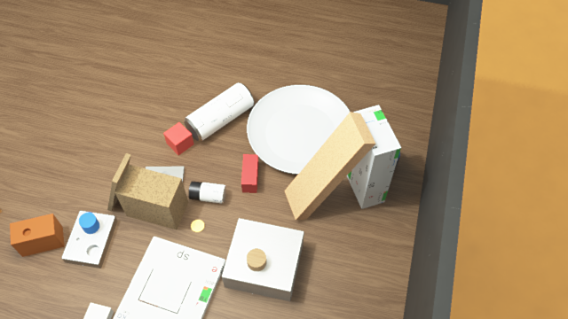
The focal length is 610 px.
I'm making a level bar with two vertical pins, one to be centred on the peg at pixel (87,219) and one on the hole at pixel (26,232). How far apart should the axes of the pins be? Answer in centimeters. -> 10
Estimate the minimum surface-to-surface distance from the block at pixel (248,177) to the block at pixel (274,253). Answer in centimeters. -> 8
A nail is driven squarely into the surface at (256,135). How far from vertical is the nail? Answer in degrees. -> 27
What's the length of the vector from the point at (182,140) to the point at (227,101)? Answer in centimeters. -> 11
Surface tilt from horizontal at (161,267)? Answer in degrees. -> 0
